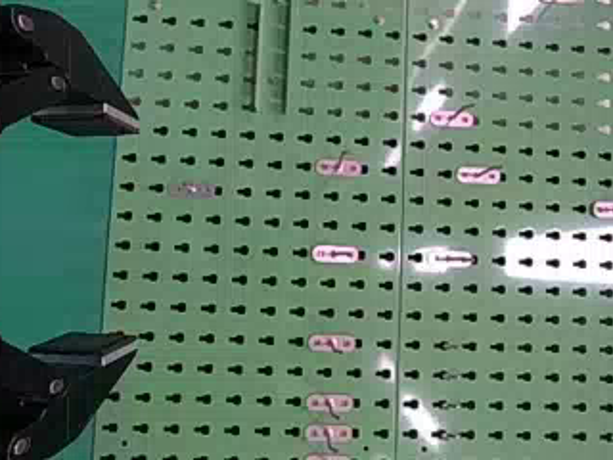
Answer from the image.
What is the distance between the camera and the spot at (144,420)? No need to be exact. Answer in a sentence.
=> The camera sees the spot at (144,420) at a depth of 74 cm.
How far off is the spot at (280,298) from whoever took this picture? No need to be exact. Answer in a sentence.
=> From the lens, the spot at (280,298) is about 75 cm away.
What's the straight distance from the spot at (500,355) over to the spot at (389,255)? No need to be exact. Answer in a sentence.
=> The spot at (389,255) lies at a distance from the spot at (500,355) of about 28 cm.
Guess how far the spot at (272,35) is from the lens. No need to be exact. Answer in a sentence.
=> The spot at (272,35) lies at roughly 79 cm from the camera.
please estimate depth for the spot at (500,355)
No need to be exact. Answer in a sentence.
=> The spot at (500,355) sits 76 cm from the camera.
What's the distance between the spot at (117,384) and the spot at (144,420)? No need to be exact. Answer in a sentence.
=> The spot at (117,384) and the spot at (144,420) are 8 cm apart.
